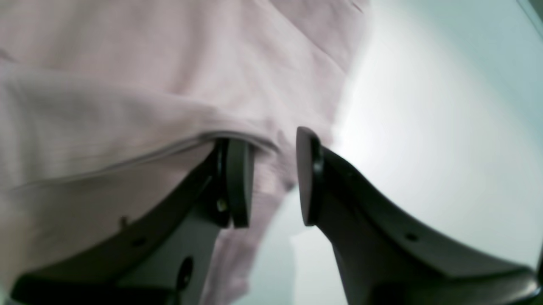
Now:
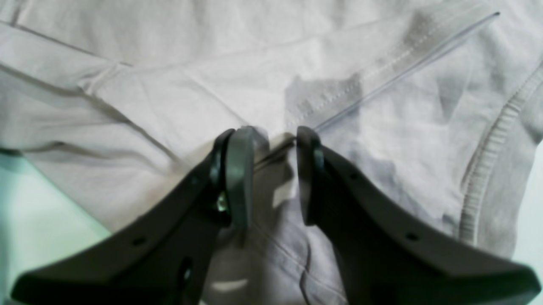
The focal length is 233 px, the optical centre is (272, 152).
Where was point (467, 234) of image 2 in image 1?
[226, 246]
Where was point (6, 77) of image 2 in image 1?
out of view
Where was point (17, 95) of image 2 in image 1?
out of view
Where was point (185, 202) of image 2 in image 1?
on the gripper
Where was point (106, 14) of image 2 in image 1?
out of view
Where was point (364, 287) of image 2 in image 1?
on the gripper
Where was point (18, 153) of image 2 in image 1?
out of view
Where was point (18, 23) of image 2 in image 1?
out of view
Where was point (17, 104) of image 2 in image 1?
out of view
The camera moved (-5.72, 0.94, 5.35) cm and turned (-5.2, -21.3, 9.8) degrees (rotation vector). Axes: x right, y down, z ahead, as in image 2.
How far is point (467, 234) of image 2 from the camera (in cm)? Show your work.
Match in image 1: (226, 246)
Lens distortion: small
Corrected for the turn = (226, 246) rotated by (5.2, 21.3, -9.8) degrees = (328, 222)
Parallax in x = 328 - 467 = -139 px
Pixels from centre = 328 - 272 = 56 px
Depth = (focal length * move right - pixels from centre * move ahead) / parallax = (233 * (-5.72) - 56 * 5.35) / (-139) = (-1332.76 - 299.6) / (-139) = -1632.36 / (-139) = 11.7 cm
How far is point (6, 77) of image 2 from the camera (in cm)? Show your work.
Match in image 1: out of view, so can't triangulate
Depth by eye ~ 11.6 cm
